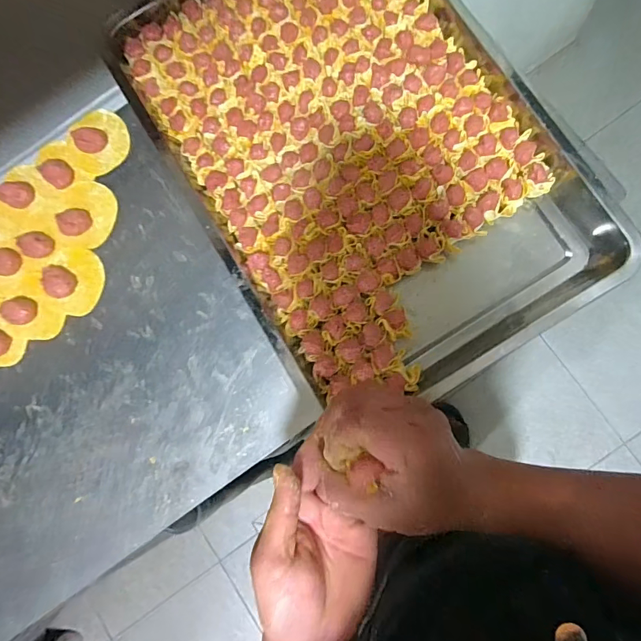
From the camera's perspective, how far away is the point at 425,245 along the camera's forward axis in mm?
459

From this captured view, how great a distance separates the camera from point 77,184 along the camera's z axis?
572mm

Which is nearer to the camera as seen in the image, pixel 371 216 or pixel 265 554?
pixel 265 554

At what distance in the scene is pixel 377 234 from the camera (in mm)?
467

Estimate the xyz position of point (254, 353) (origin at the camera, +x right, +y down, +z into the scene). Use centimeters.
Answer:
(-7.6, 3.9, 50.9)

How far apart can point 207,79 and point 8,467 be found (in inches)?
20.66

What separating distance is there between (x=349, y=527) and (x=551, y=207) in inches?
16.05

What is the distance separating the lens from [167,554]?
1.397 meters

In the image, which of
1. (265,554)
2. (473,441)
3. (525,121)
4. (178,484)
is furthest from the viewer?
(473,441)

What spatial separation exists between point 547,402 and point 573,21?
1.109 metres

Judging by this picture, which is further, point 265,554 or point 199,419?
point 199,419

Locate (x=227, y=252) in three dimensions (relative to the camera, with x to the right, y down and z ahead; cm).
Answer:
(-10.2, -7.7, 48.1)

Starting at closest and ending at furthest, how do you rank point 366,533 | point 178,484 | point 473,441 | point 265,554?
point 265,554 → point 366,533 → point 178,484 → point 473,441

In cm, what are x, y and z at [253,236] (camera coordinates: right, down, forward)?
(-7.6, -9.8, 49.1)

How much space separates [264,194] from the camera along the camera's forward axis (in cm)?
49.4

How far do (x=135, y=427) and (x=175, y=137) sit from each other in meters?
0.350

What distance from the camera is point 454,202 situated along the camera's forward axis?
45.4cm

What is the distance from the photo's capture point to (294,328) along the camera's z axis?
1.542 ft

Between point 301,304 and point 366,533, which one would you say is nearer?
point 366,533

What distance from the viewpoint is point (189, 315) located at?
528 mm

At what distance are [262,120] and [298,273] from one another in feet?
0.630

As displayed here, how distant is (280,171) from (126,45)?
26.3 cm

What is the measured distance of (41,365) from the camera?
55.3cm
